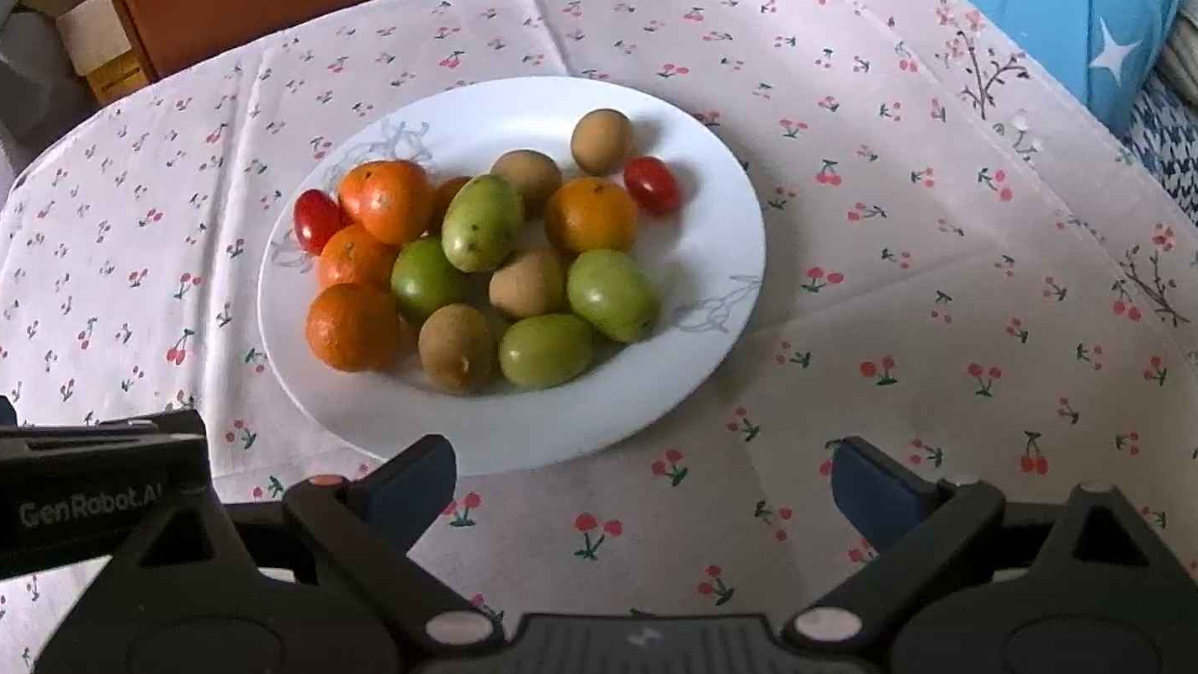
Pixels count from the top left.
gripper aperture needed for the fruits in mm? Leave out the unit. 26
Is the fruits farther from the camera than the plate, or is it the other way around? plate
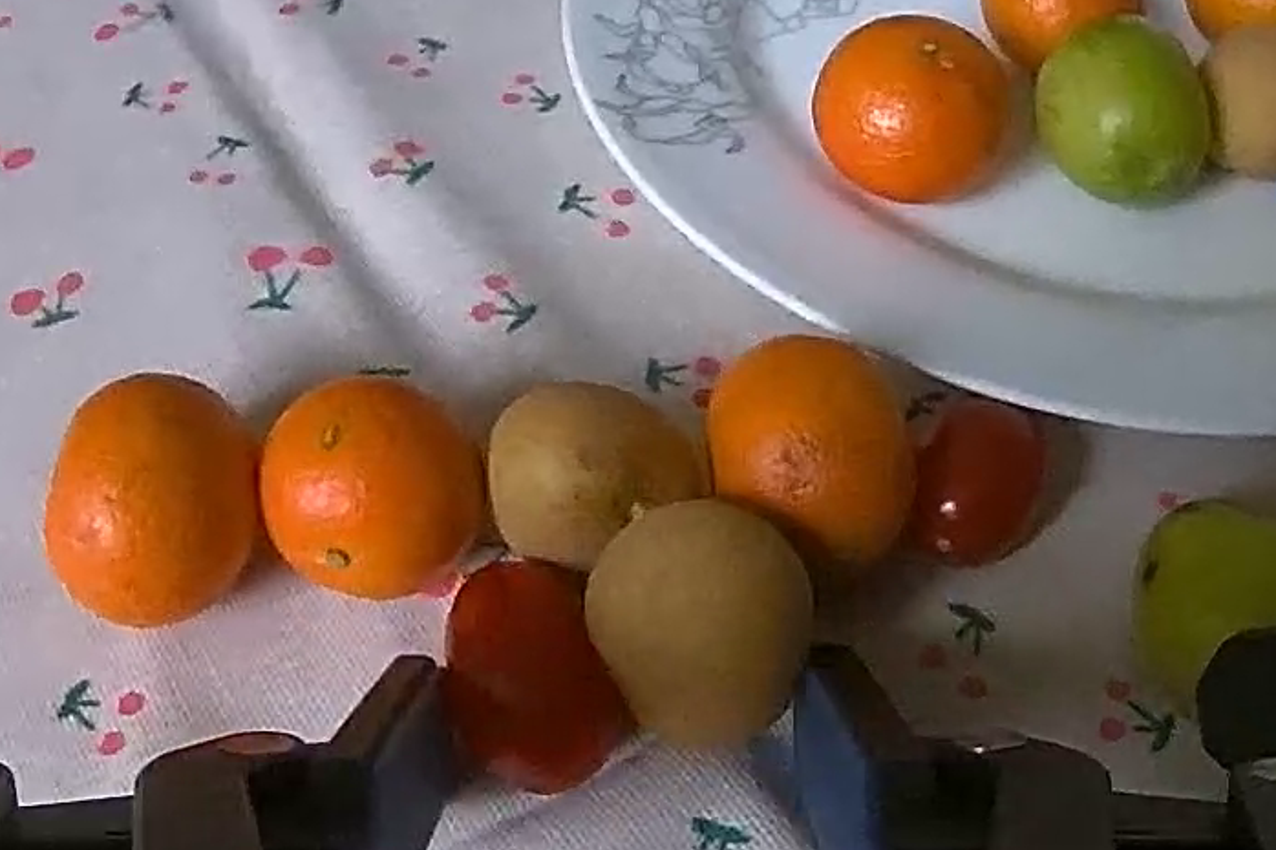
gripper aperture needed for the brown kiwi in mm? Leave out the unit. 25
